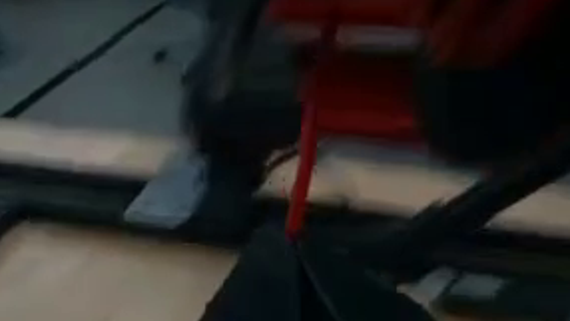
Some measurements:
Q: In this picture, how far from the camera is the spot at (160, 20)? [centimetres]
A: Maybe 395 cm.
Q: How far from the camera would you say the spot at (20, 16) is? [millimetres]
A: Looks like 3866 mm.
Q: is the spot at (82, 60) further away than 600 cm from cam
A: No
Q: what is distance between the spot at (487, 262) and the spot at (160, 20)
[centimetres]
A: About 369 cm.
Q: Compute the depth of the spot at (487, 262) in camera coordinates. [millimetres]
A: Around 507 mm.
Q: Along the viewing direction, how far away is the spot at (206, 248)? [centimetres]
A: Roughly 53 cm from the viewpoint.
